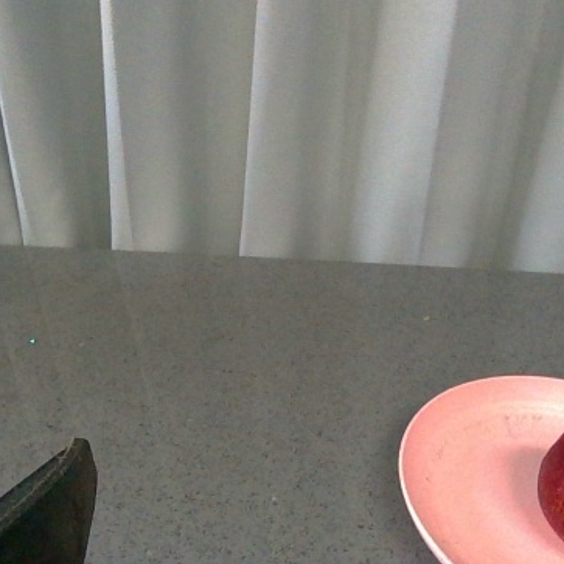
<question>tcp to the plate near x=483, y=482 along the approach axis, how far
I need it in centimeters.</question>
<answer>Around 23.9 cm forward.</answer>
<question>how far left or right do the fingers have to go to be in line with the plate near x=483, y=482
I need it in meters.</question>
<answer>It comes to 0.130 m right.</answer>
